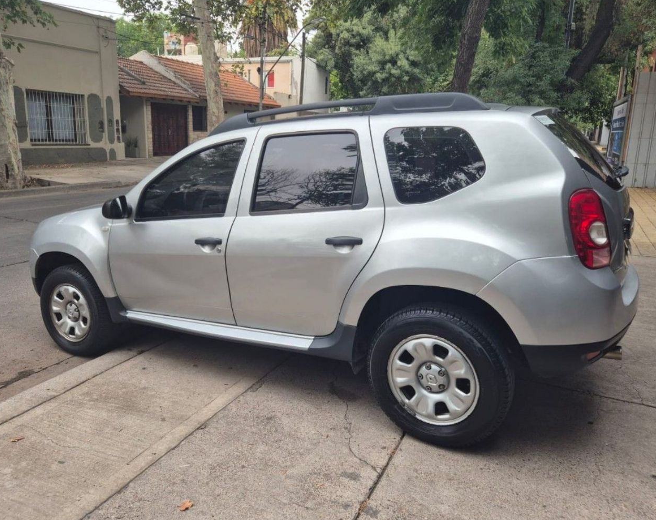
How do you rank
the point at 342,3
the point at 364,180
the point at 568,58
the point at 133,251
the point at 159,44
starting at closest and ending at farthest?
the point at 364,180 < the point at 133,251 < the point at 568,58 < the point at 342,3 < the point at 159,44

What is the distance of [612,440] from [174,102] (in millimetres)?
26621

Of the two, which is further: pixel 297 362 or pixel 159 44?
pixel 159 44

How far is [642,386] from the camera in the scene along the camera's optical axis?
3.66 meters

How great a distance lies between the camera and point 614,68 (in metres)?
20.2

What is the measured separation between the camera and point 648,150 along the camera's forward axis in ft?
47.3

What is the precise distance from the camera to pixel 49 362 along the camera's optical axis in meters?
4.19

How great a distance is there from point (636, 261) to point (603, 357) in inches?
193

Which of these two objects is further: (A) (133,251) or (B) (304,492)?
(A) (133,251)

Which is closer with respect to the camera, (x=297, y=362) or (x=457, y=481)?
(x=457, y=481)

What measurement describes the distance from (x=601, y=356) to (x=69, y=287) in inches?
138

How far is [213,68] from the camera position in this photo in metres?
19.5

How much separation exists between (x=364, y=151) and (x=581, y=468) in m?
1.95

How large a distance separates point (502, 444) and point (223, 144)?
7.96ft

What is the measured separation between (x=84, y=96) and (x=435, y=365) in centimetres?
2128

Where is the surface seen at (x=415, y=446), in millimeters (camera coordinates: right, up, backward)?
(460, -976, -2957)

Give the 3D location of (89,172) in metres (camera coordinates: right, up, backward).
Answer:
(-7.65, 2.81, -18.15)

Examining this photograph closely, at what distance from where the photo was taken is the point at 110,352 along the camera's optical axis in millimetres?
4259

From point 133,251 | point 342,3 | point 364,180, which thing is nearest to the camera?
point 364,180

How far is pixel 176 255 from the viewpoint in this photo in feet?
11.9

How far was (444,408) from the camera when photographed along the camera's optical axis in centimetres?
289

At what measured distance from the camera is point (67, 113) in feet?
66.8

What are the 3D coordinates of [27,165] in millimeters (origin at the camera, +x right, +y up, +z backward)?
(-9974, 3124, -18755)
